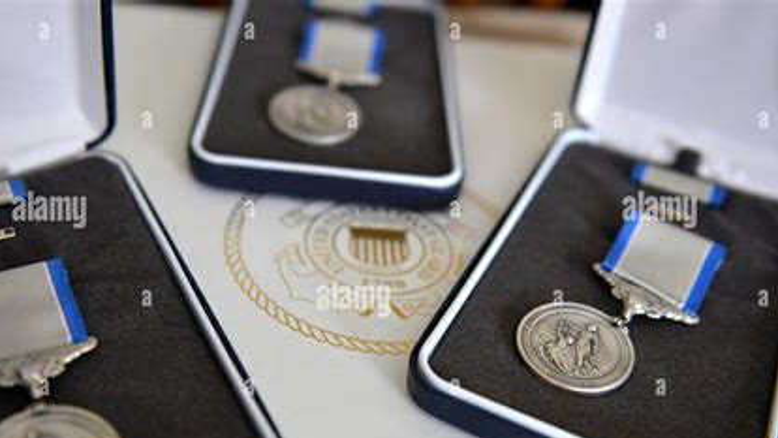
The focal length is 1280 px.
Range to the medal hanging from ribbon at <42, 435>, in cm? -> 31.7 centimetres.
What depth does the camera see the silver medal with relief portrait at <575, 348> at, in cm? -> 35.0 centimetres.
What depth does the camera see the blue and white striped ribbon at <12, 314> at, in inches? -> 13.3 inches.
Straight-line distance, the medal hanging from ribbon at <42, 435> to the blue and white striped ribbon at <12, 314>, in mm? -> 39 millimetres.
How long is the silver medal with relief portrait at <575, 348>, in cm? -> 3.4 centimetres.
